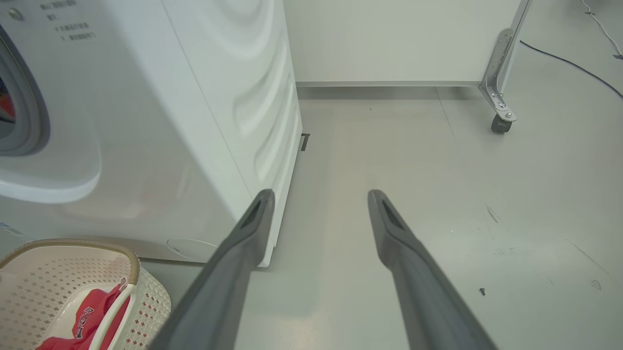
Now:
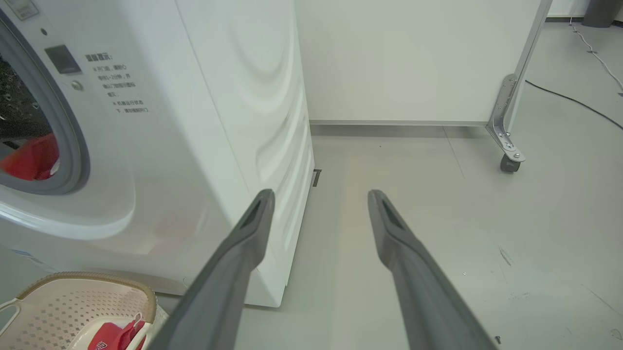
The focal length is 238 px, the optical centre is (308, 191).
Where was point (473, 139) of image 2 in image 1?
[465, 100]
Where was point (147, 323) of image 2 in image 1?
[130, 285]
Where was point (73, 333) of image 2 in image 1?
[60, 301]
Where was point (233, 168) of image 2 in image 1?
[206, 115]
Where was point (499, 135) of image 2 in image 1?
[492, 95]
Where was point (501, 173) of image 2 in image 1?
[492, 134]
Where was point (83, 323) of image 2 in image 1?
[71, 291]
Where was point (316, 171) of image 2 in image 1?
[304, 135]
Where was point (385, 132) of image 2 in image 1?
[375, 95]
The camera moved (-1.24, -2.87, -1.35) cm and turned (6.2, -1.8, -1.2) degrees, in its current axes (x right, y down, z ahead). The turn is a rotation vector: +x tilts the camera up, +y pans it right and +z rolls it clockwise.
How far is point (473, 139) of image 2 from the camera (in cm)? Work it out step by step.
Match in image 1: (465, 100)
Lens distortion: small
Corrected for the turn = (465, 100) rotated by (-6.2, 1.8, 1.2) degrees = (472, 130)
Shift in y = 130 - 139 = -9 px, too small to triangulate
Depth by eye ~ 84.8 cm
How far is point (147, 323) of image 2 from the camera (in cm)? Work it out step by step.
Match in image 1: (130, 285)
Lens distortion: small
Corrected for the turn = (130, 285) rotated by (-6.2, 1.8, 1.2) degrees = (131, 310)
Shift in x = 131 - 147 = -16 px
Pixels from centre = 131 - 308 = -177 px
Depth = (focal length * move right - pixels from centre * move ahead) / shift = (238 * (-1.24) - (-177) * (-1.35)) / (-16) = (-295.12 - 238.95) / (-16) = -534.07 / (-16) = 33.4 cm
